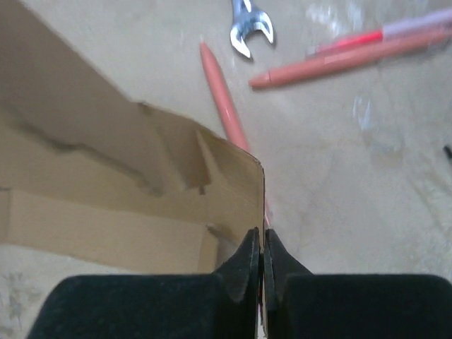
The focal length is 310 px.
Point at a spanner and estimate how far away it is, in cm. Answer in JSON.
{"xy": [251, 19], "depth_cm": 22.5}
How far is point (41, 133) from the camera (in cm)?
24.4
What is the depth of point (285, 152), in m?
0.23
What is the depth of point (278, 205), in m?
0.23
